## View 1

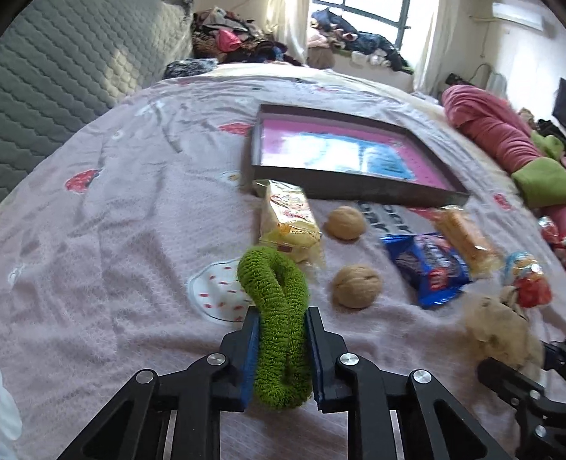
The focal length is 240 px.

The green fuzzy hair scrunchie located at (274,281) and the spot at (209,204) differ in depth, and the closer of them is the green fuzzy hair scrunchie located at (274,281).
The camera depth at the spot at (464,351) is 12.3 centimeters.
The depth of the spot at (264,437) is 8.6 centimeters.
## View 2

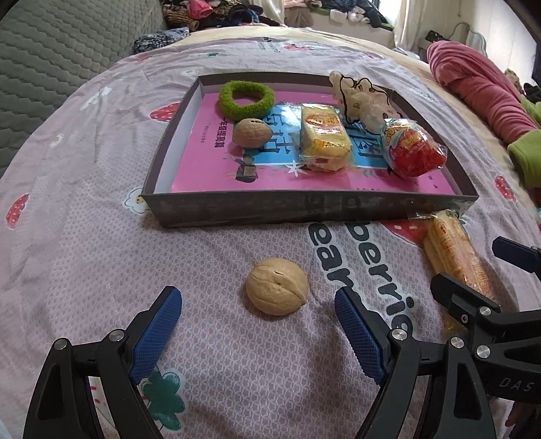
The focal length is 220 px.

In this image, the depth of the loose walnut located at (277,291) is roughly 11.1 centimeters.
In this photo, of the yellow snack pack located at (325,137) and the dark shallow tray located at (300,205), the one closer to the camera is the dark shallow tray.
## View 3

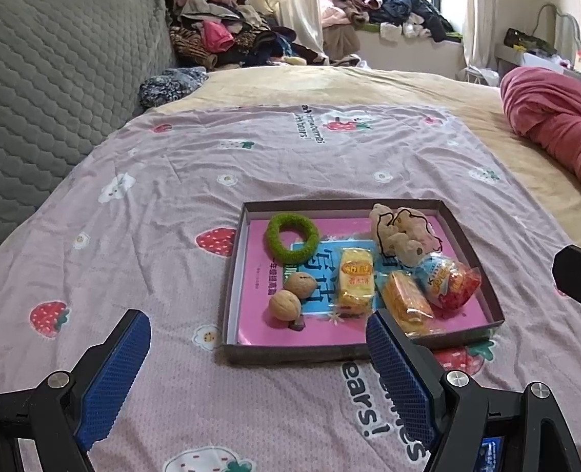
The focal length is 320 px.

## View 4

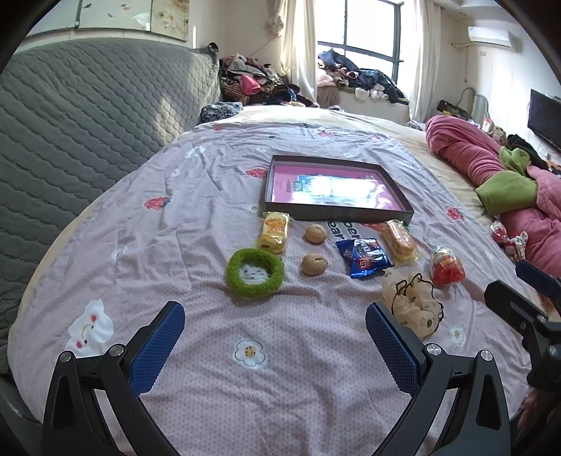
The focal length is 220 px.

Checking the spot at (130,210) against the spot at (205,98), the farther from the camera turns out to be the spot at (205,98).
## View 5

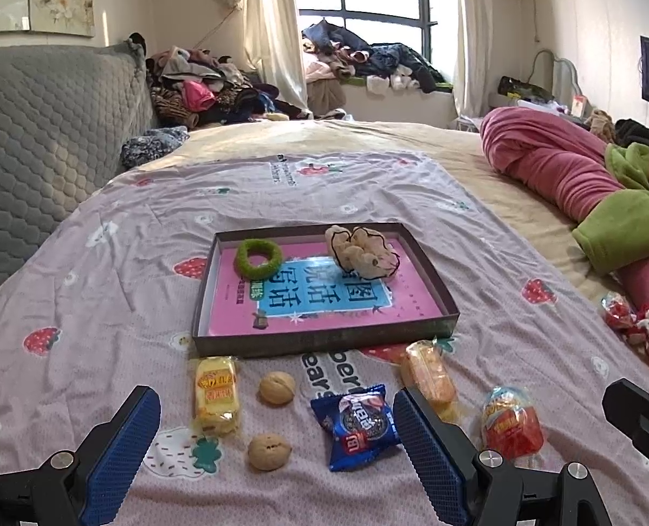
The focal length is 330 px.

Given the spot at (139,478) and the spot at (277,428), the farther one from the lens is the spot at (277,428).
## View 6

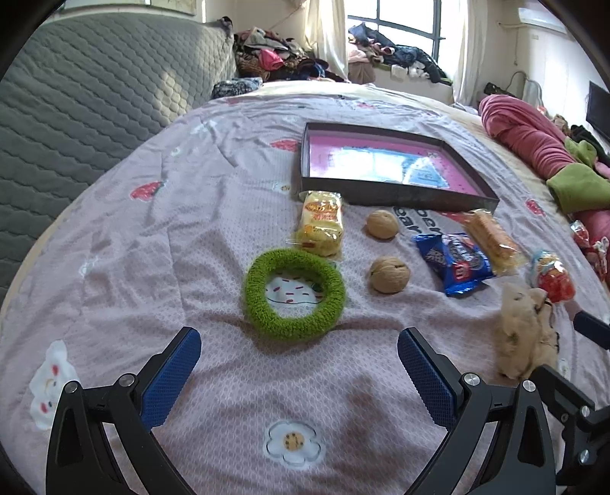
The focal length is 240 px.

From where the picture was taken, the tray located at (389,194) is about 26.8 centimeters away.
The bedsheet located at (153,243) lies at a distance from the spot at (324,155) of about 29.4 centimeters.
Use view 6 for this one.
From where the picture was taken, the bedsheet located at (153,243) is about 21.7 centimeters away.
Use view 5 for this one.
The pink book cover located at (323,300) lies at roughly 42.5 centimeters from the camera.
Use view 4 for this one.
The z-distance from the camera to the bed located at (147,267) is 28.4 centimeters.
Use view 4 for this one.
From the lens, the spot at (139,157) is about 64.1 centimeters away.
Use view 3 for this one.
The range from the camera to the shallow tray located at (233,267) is 36.9 centimeters.
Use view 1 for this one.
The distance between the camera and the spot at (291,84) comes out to 66.9 centimeters.
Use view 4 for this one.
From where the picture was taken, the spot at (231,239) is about 33.9 centimeters away.
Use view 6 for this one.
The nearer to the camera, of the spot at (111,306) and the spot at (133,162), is the spot at (111,306).
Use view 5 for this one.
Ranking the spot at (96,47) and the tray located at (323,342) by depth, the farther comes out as the spot at (96,47).
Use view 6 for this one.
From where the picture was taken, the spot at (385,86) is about 206.0 centimeters away.
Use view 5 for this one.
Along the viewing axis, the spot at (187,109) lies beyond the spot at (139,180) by 75.6 centimeters.
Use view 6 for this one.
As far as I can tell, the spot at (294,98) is 68.4 centimeters from the camera.
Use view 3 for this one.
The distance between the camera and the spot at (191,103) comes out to 99.9 centimeters.
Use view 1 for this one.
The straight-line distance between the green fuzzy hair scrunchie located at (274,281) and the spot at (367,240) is 12.5 centimeters.
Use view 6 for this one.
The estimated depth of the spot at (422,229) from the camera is 25.2 centimeters.
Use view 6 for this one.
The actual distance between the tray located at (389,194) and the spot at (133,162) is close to 48.2 centimeters.
